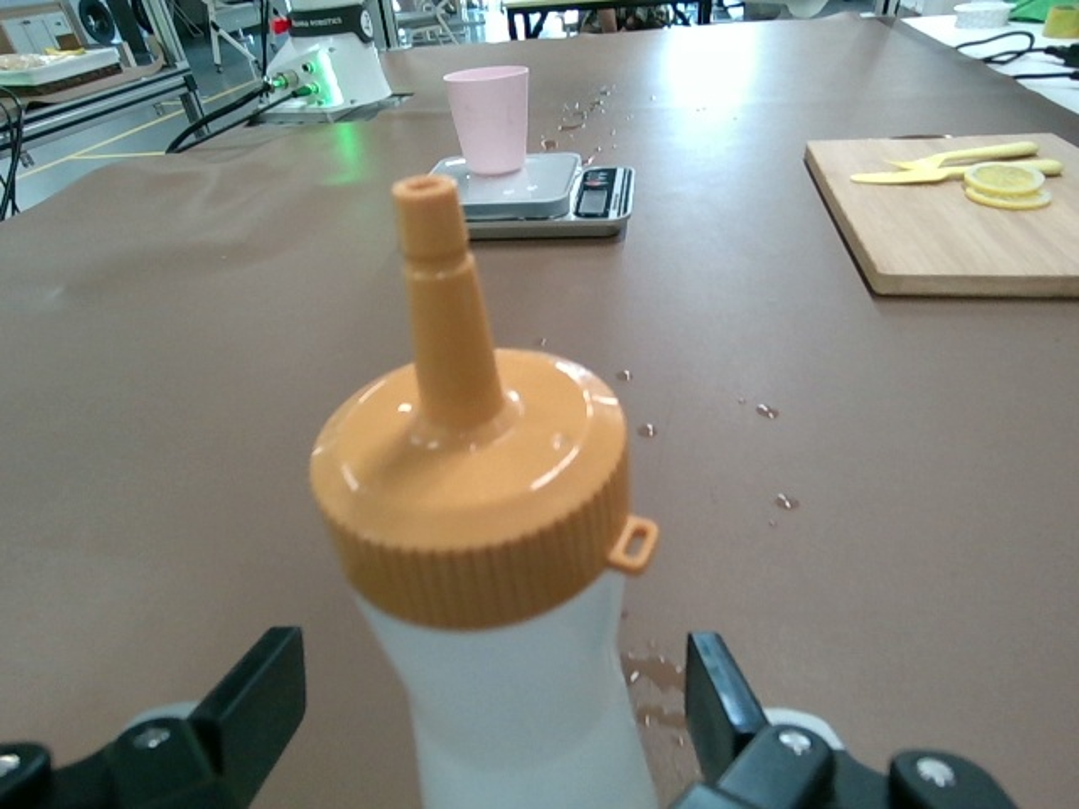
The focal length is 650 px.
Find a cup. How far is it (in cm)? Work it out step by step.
Position in the image: (489, 96)
Edges: (454, 120), (526, 120)
Size in pixels = 526 − 454 = 72 px
True size ≈ 6.5 cm
Depth = focal length × true size / size in pixels = 650 × 6.5 / 72 = 58.7 cm
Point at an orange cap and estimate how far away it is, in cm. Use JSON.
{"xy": [469, 476], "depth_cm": 9.4}
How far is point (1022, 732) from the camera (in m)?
0.21
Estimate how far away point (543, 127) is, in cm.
89.2
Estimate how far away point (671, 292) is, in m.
0.48
